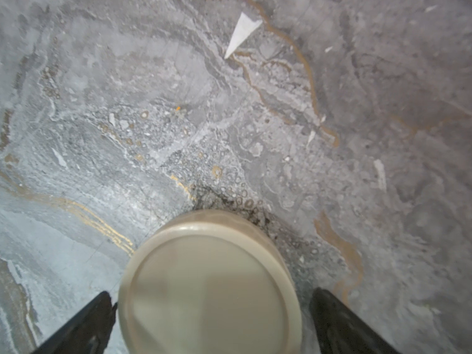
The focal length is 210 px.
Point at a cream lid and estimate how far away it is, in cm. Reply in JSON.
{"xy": [209, 297], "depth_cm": 8.2}
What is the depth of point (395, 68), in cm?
8.6
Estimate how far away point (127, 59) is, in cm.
10.7
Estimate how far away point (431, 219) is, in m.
0.09
